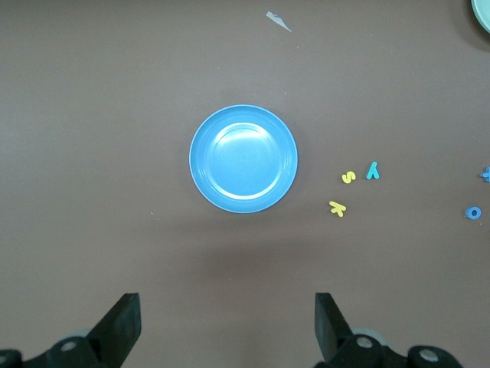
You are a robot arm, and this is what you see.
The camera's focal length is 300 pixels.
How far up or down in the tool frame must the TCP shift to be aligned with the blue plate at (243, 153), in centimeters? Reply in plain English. The gripper's vertical error to the blue plate at (243, 153), expressed in its own frame, is 9.0cm up.
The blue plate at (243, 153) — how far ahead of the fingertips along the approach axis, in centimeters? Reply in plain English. The fingertips would draw even with the blue plate at (243, 153) after a forward move of 40.3cm.
